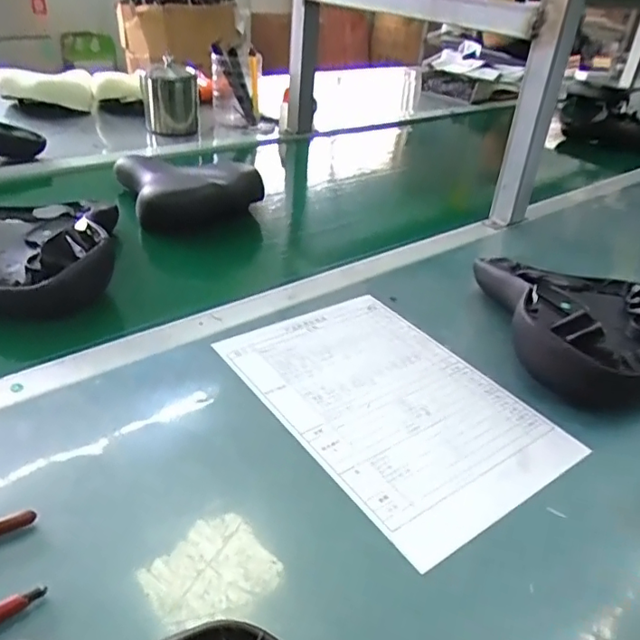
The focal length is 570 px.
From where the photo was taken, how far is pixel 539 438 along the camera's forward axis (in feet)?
1.638

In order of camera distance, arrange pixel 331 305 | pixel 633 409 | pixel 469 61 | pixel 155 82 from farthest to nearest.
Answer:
1. pixel 469 61
2. pixel 155 82
3. pixel 331 305
4. pixel 633 409

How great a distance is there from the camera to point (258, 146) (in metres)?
1.277

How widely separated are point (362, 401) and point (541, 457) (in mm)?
159

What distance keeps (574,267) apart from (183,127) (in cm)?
84.0

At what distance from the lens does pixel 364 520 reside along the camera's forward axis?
411 millimetres

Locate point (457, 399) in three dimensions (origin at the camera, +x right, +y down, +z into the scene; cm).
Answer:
(12.9, 7.4, 53.3)

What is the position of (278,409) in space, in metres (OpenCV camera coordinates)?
(-0.036, 0.078, 0.499)

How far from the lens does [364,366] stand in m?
0.561

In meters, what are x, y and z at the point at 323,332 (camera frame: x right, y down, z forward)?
(0.003, 0.013, 0.602)

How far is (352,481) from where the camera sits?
44.0 centimetres

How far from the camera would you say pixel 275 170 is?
1307 millimetres

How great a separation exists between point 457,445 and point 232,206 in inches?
19.06

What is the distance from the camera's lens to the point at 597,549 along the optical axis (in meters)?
0.408

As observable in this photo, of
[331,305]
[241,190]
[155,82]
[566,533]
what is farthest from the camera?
[155,82]

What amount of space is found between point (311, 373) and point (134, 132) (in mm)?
1036

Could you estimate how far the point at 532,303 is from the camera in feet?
1.920

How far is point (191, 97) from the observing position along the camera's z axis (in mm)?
1190

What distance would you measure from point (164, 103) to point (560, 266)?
0.848 metres

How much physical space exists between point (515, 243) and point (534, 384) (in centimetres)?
36.9

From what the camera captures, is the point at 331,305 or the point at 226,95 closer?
the point at 331,305

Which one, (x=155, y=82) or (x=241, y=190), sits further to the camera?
(x=155, y=82)

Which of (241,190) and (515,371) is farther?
(241,190)
